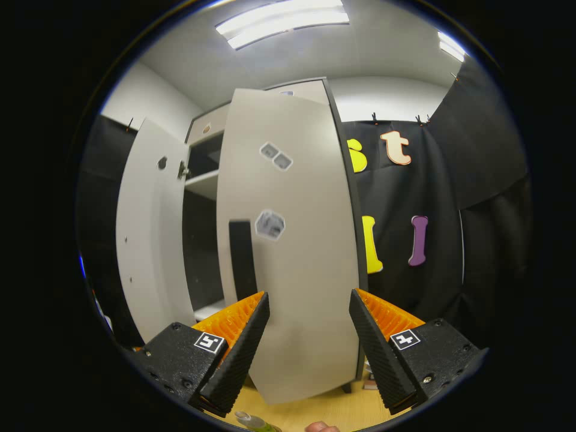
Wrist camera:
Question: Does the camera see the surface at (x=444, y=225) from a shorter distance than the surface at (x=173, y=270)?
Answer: No

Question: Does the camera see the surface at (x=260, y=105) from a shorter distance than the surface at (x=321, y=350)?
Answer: No

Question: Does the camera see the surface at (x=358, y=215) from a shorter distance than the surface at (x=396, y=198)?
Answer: Yes

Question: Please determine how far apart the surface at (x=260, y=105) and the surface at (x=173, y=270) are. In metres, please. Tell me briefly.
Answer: Just about 0.558m.

